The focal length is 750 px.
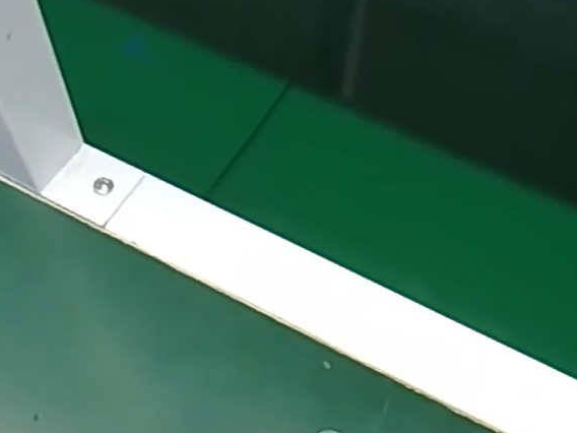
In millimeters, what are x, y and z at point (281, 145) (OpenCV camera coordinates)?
(-4, -40, 427)

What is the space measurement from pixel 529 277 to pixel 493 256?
0.89 inches

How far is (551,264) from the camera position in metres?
0.41

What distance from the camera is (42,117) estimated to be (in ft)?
1.19

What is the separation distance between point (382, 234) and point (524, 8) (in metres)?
0.58

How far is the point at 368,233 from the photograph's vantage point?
0.43 meters

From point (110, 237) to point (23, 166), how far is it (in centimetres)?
5.5

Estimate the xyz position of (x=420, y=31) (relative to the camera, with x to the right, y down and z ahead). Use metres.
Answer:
(0.162, -0.228, 0.923)

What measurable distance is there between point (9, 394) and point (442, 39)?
72.9cm

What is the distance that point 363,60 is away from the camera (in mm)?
938

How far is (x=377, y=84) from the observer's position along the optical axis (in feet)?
3.13

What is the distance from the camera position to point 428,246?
1.399 feet

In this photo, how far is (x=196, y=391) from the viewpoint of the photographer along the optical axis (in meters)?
0.34

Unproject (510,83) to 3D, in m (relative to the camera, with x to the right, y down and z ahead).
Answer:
(0.278, -0.166, 0.939)

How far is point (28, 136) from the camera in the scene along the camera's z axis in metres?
0.36

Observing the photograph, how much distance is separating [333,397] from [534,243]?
0.496ft

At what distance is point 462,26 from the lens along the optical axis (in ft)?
3.02
